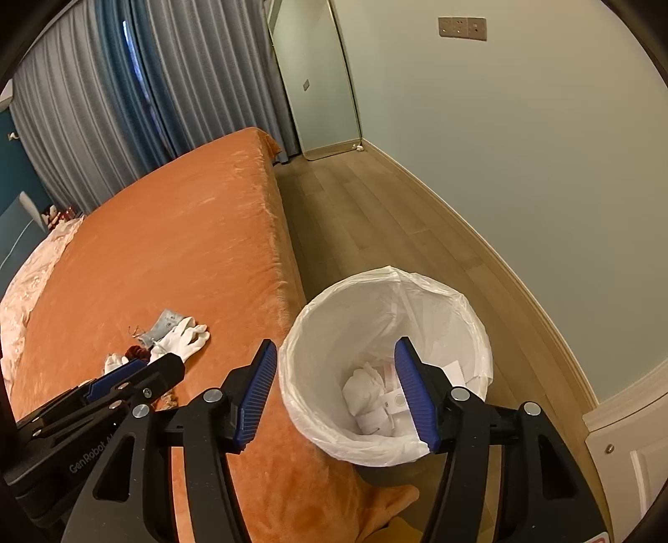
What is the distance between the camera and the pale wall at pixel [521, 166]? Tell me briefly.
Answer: I'd say 0.625m.
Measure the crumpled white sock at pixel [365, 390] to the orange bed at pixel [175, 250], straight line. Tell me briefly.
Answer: It comes to 0.550m.
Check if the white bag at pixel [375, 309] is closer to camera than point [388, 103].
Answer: yes
